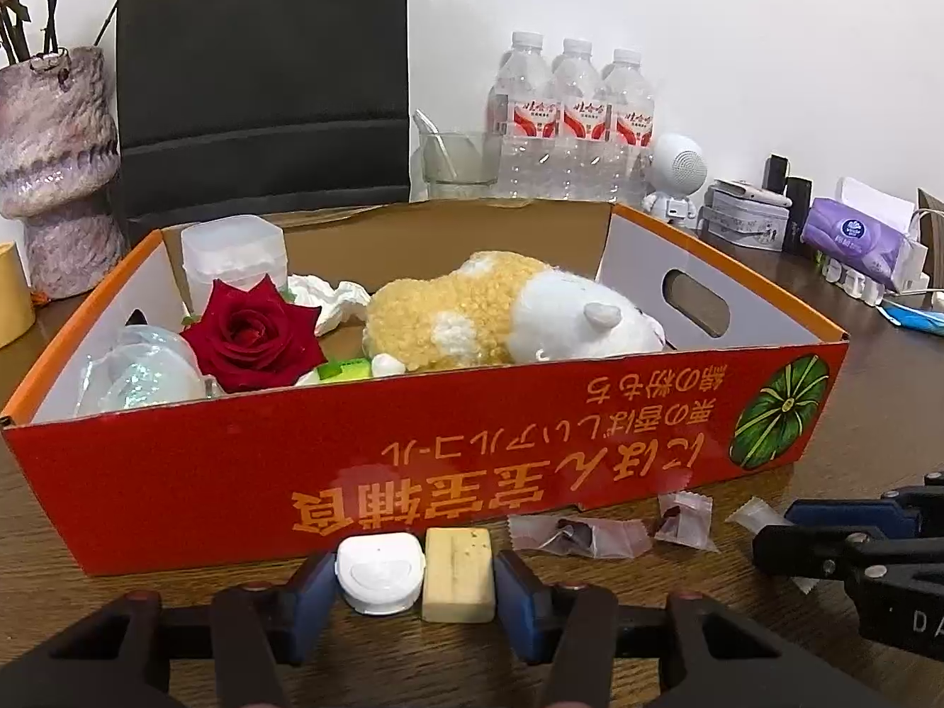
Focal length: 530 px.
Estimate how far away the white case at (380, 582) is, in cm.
17.5
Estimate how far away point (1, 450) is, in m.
0.232
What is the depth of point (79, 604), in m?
0.159
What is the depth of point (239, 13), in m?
0.319
